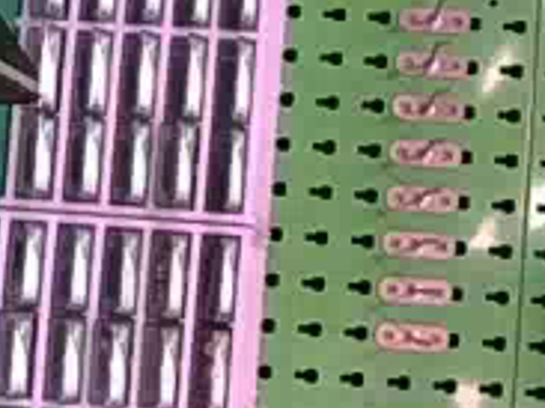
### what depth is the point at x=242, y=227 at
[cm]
55.4cm.

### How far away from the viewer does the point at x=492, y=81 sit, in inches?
27.6in.

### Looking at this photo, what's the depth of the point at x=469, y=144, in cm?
69.4cm.

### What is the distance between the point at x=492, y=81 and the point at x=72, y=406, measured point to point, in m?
0.535m.

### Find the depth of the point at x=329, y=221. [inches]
27.5in.

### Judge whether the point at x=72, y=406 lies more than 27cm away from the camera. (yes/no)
Yes.

